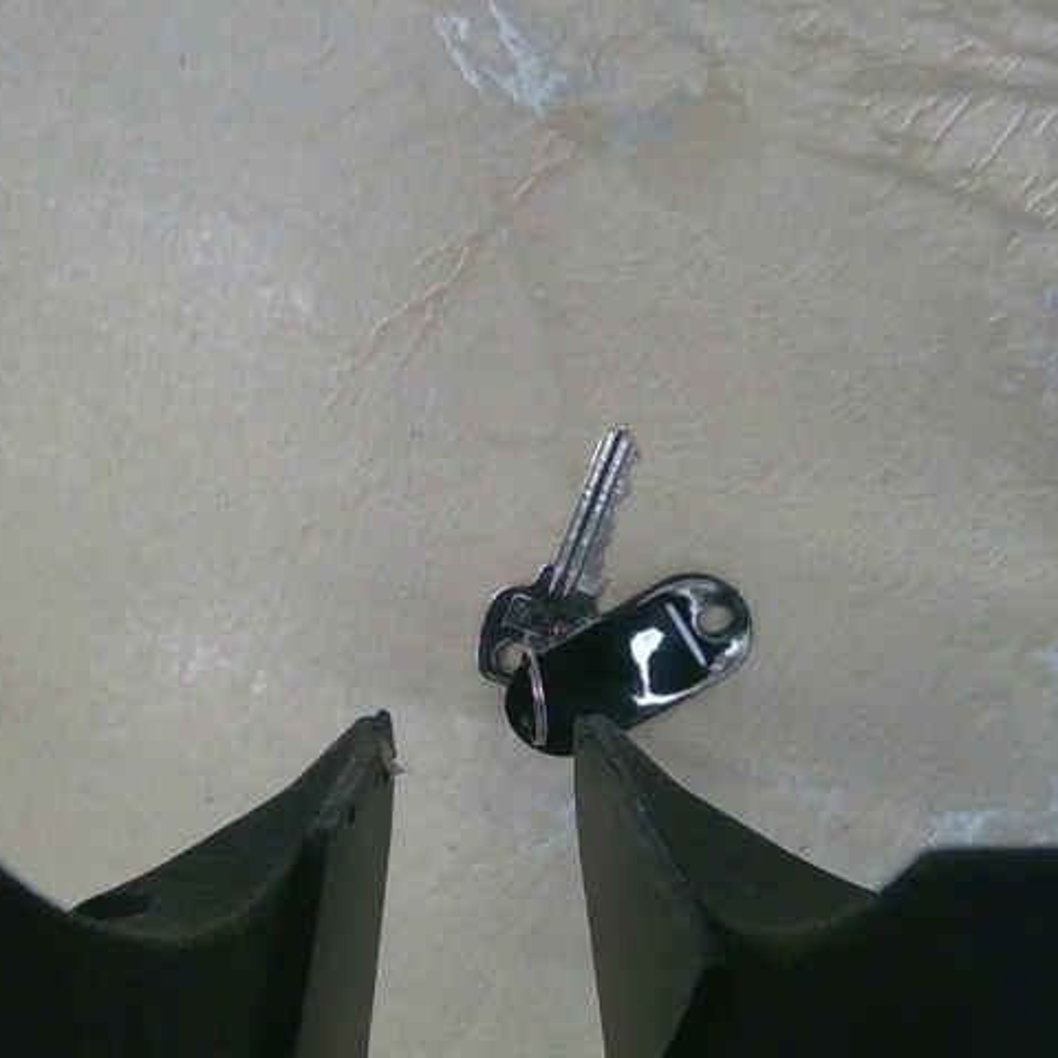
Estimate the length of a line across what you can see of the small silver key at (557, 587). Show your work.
Physical size ~ 4.4 cm
Endpoints: (495, 680), (625, 488)
Size in the image = sqrt((625 - 495)**2 + (680 - 488)**2) = 232 px
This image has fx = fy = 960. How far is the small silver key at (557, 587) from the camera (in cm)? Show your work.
Depth = focal length * physical size / size in the image = 960 * 4.4 / 232 = 18.2 cm
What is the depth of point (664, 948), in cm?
6.7
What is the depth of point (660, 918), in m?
0.070
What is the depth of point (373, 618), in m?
0.184
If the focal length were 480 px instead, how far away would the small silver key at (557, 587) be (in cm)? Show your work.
Depth = focal length * physical size / size in the image = 480 * 4.4 / 232 = 9.1 cm
